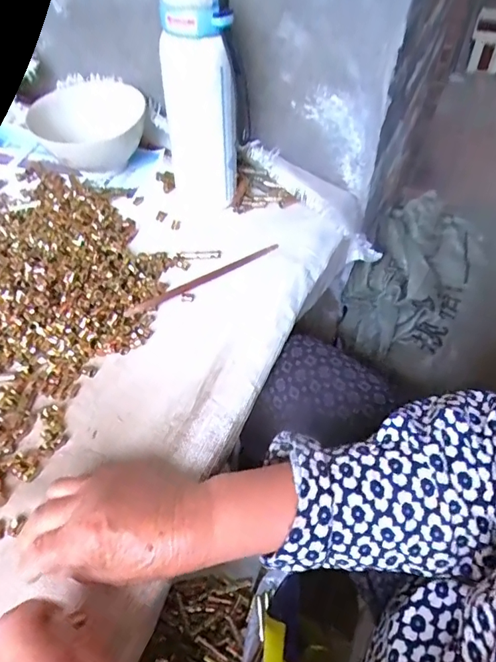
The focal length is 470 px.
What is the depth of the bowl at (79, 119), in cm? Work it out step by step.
Edge pixels: (25, 122), (144, 122)
True size ≈ 15.9 cm
Size in the image = 144 - 25 = 119 px
Depth = focal length · true size / size in the image = 470 · 15.9 / 119 = 62.8 cm
